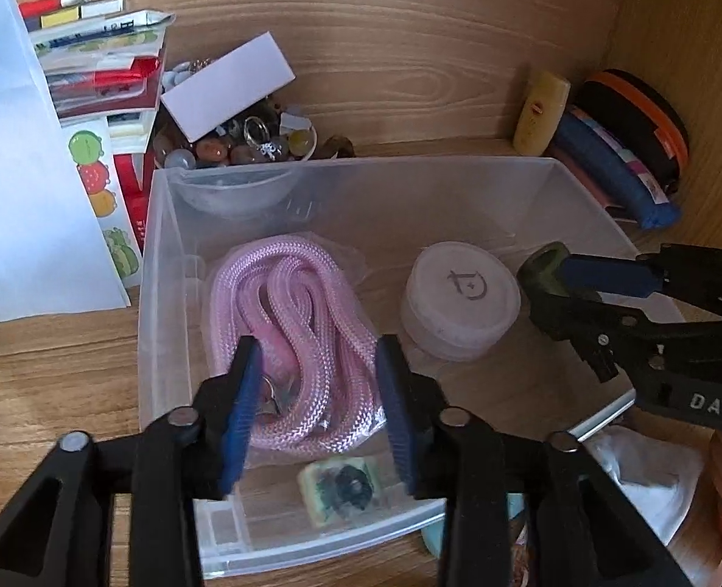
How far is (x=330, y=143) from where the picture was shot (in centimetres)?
27.9

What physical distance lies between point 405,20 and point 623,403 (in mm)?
297

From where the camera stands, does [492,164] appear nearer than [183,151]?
No

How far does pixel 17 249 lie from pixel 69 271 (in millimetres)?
33

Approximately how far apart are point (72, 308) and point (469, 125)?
39.2cm

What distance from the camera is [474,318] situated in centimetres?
18.5

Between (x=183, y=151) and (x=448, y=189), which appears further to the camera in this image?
(x=448, y=189)

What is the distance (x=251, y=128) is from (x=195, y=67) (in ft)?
0.17

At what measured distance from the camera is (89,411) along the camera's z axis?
0.14 metres

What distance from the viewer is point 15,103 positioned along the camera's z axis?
0.07 m

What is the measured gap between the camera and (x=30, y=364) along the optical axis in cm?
14.8

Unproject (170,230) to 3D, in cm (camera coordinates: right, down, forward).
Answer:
(-8.4, -2.7, 14.9)

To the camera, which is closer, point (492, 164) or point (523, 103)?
point (492, 164)

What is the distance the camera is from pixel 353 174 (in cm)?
18.3

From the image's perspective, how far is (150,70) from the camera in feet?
0.38

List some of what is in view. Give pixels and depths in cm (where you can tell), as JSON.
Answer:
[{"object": "small green-edged packet", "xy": [340, 488]}, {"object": "coiled pink braided rope", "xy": [295, 340]}, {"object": "round white lidded tub", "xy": [459, 299], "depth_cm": 19.0}, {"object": "wooden counter", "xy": [33, 357], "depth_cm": 15.1}]

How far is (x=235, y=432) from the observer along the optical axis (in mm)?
75

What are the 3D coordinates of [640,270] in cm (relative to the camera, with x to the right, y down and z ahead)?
(14.5, -0.7, 15.3)
